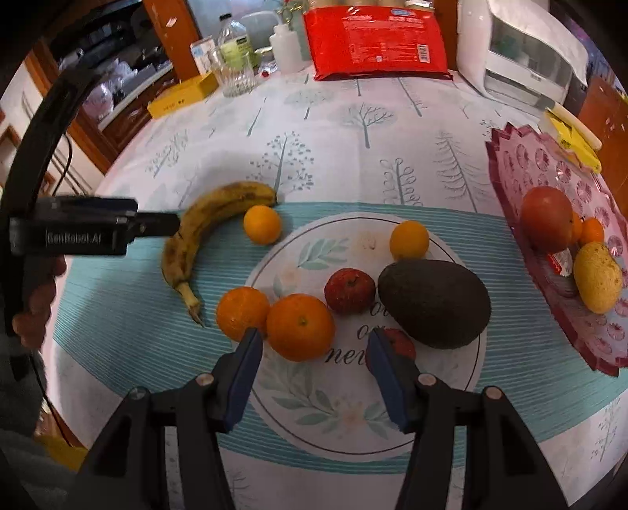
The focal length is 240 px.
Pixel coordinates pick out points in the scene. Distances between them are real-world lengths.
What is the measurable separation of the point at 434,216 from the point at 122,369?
0.35 metres

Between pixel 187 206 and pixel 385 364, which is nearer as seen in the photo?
pixel 385 364

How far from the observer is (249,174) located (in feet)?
0.84

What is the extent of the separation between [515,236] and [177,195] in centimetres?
35.0

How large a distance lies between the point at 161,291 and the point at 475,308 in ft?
0.88

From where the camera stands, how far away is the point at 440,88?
0.31 metres

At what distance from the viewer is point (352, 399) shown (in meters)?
0.15

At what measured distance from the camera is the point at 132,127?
91.3cm

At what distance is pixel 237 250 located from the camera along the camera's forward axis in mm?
214

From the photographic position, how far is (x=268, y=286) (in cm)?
19.4

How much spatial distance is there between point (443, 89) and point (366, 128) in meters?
0.25

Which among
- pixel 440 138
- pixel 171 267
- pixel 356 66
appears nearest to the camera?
pixel 171 267

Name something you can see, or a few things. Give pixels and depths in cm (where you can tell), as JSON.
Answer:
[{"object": "yellow tissue pack", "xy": [573, 137]}, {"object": "white appliance", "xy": [522, 59]}, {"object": "red package", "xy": [376, 39]}, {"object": "yellow box", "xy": [182, 96], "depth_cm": 39.6}, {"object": "white plate", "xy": [314, 399], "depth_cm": 15.3}, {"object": "apple", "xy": [547, 223]}]

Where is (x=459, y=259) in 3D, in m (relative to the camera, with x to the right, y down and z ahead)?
(0.125, -0.009, 0.180)

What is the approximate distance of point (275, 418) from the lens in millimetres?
150

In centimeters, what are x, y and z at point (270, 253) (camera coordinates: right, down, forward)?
(-3.9, -1.4, 20.8)

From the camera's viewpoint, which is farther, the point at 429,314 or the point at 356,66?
the point at 356,66

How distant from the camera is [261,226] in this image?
191mm
